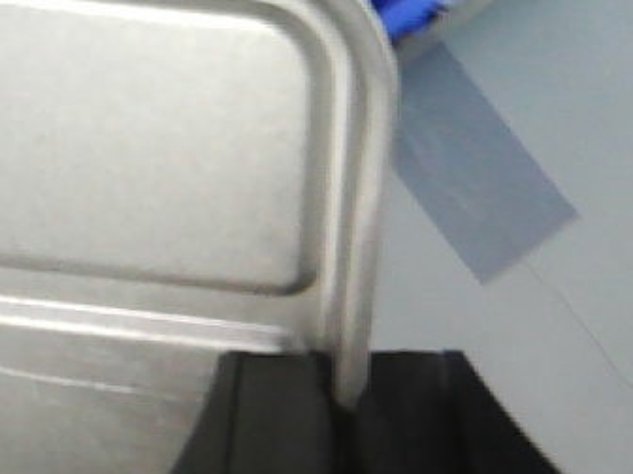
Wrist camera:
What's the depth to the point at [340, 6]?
10.4 centimeters.
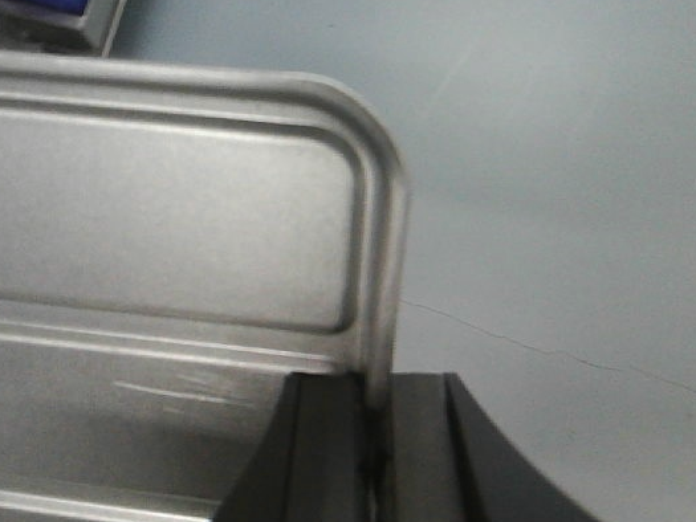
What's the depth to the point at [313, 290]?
12.5 centimeters.
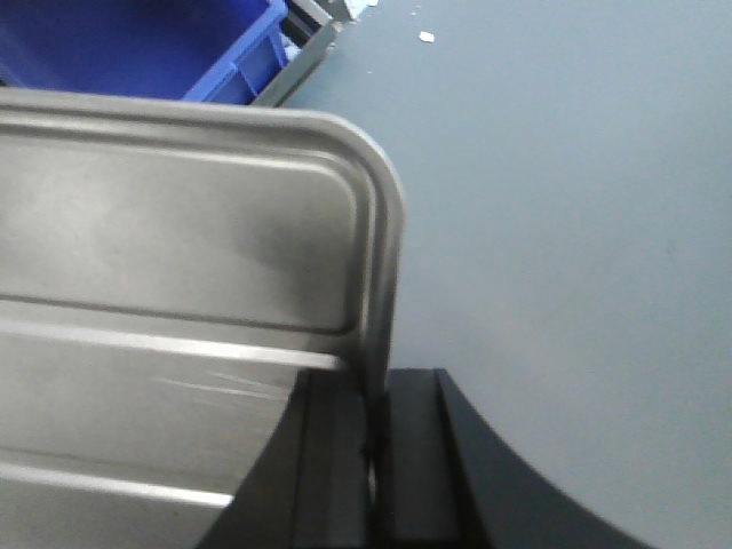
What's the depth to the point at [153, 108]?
10.6 centimeters.
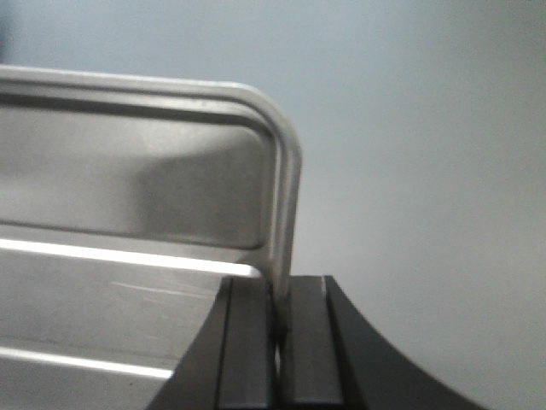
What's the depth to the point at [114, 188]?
12.2 centimeters.
